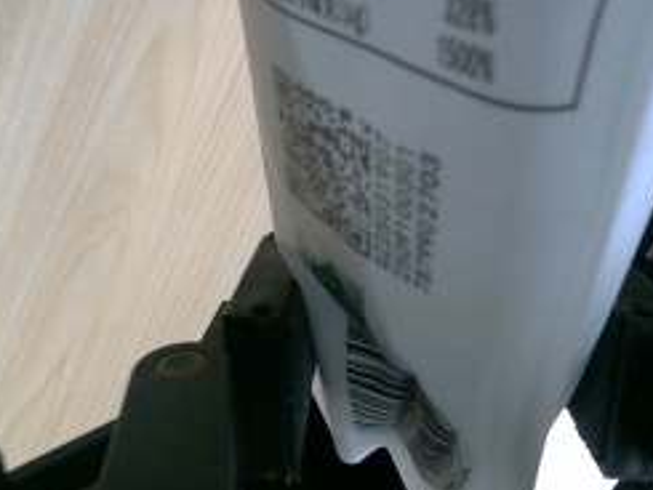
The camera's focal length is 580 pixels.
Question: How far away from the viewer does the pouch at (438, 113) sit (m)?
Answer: The depth of the pouch at (438, 113) is 0.051 m.

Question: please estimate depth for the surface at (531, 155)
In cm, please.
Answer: Relative to the camera, the surface at (531, 155) sits at a depth of 4.7 cm.

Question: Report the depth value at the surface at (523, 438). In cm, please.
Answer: The camera is separated from the surface at (523, 438) by 7.0 cm.

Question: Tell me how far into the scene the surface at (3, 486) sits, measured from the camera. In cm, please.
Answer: The surface at (3, 486) has a depth from the camera of 6.3 cm.

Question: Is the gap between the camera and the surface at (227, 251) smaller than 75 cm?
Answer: yep

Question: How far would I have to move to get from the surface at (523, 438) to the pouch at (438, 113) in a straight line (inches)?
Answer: From the surface at (523, 438) to the pouch at (438, 113) it is 1.7 in.

